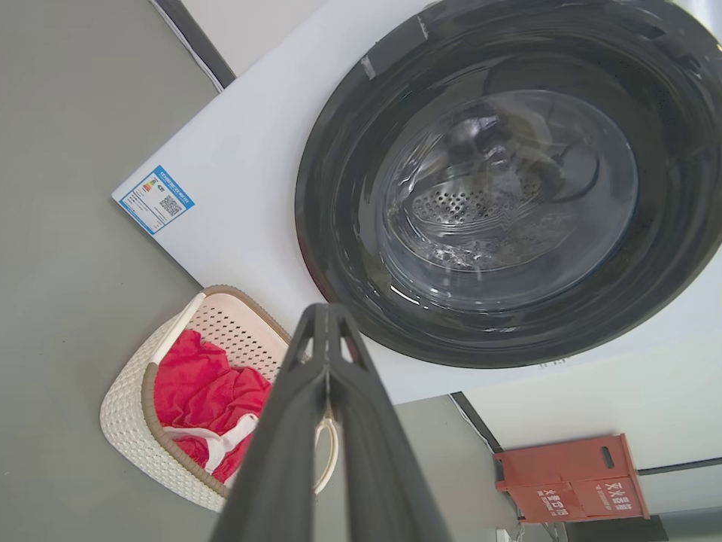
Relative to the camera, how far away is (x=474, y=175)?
51.6cm

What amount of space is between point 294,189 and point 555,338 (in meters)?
0.456

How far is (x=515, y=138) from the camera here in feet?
1.525

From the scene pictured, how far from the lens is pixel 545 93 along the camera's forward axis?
41.9 cm

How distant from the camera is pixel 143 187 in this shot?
564mm

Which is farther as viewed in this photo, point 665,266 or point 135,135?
point 135,135

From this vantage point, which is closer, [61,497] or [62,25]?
[61,497]

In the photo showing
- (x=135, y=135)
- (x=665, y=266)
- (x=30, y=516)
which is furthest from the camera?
(x=135, y=135)

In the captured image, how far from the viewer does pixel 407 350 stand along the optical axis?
63.8 cm

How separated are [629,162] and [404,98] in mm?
264

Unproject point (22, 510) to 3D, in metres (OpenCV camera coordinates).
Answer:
(-0.367, 0.261, 0.344)

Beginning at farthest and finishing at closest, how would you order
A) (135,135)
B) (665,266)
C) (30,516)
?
(135,135), (665,266), (30,516)

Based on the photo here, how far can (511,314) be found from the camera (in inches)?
23.61

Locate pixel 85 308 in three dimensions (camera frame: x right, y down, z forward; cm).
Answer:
(-38.8, 5.2, 48.1)

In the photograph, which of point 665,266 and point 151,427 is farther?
point 665,266

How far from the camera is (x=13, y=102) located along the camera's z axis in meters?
0.482

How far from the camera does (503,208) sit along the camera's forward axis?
53.8 centimetres

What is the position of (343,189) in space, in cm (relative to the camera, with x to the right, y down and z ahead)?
(-2.5, -11.0, 50.0)

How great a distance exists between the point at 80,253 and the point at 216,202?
8.21 inches

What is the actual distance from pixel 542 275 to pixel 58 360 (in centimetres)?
68.2

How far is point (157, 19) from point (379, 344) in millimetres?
844

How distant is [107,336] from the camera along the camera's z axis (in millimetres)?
492

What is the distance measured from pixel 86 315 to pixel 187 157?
267 millimetres
